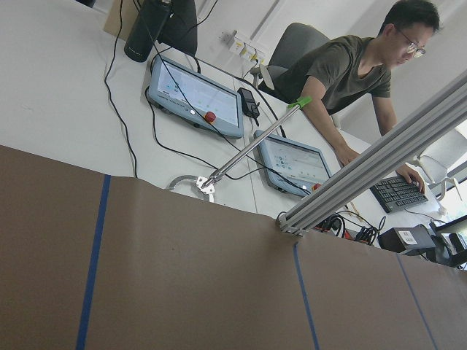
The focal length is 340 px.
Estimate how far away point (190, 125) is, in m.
0.943
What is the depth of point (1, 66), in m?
0.704
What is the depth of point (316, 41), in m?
1.794
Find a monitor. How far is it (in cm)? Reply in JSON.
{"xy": [206, 95], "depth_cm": 102.7}
